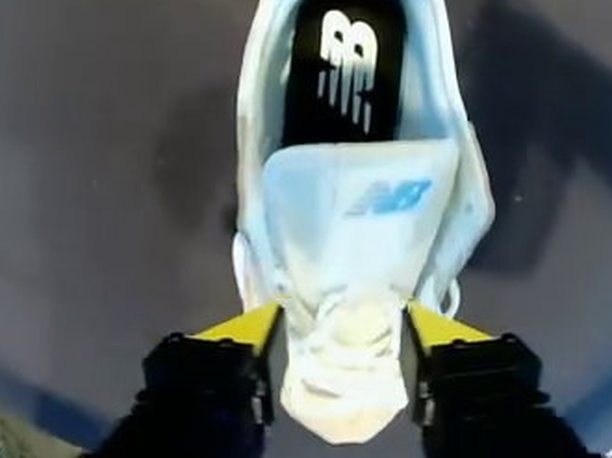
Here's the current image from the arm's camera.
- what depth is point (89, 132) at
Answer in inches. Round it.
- 9 in
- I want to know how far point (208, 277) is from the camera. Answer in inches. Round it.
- 10 in
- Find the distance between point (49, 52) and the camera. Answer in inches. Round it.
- 8 in
